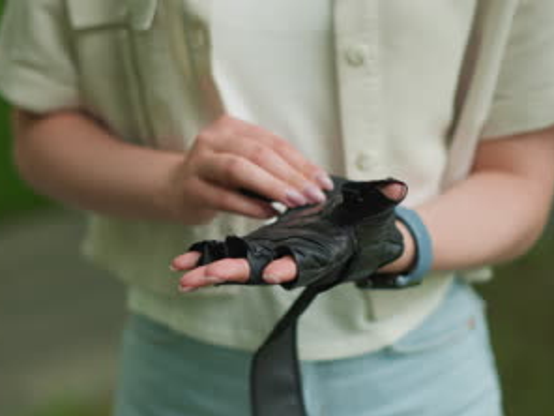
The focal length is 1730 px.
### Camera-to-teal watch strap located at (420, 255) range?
Maybe 1.31 meters.

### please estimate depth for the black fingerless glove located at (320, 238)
Maybe 1.19 meters.

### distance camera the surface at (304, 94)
I'd estimate 1.36 meters.

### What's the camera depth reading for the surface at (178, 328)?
Around 1.42 meters.

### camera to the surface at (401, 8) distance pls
I'd estimate 1.33 meters.

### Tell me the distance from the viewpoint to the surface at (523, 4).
Maybe 1.33 meters.

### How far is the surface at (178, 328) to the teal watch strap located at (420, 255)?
approx 0.23 meters

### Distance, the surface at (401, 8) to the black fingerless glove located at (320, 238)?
My estimate is 0.23 meters.

